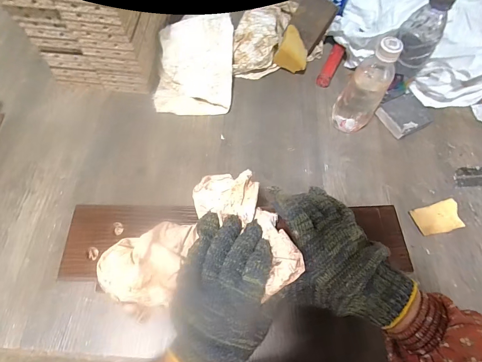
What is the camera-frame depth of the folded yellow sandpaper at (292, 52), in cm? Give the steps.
Opposite edges: (296, 28), (279, 67)
True size across the view ≈ 8.1 cm
Size in the image = √((296 − 279)² + (67 − 28)²) = 43 px
Focal length ≈ 290 px
Distance = focal length × true size / size in the image = 290 × 8.1 / 43 = 54.6 cm
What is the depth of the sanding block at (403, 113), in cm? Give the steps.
Opposite edges: (390, 99), (416, 131)
True size across the view ≈ 7.5 cm
Size in the image = √((416 − 390)² + (131 − 99)²) = 41 px
Distance = focal length × true size / size in the image = 290 × 7.5 / 41 = 53.0 cm
